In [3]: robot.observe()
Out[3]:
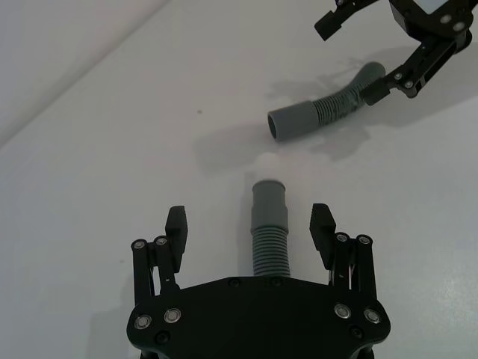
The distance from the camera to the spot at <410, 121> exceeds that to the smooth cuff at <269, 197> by 92 mm.
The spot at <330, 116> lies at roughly 245 mm from the camera.
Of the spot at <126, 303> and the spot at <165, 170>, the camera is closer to the spot at <126, 303>.
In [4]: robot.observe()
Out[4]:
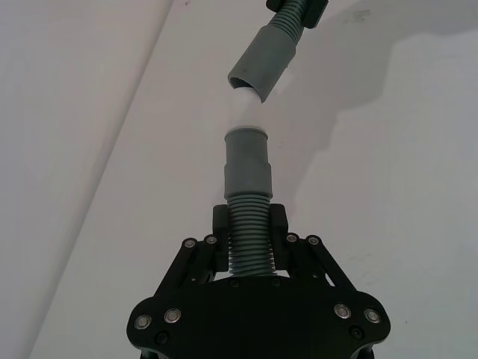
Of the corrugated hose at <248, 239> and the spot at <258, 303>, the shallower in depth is the spot at <258, 303>.
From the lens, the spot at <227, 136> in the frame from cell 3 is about 248 mm away.
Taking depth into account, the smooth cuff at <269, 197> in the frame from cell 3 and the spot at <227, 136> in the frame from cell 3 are 79 mm apart.
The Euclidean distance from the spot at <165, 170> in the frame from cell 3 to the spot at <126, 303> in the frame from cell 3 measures 96 mm.
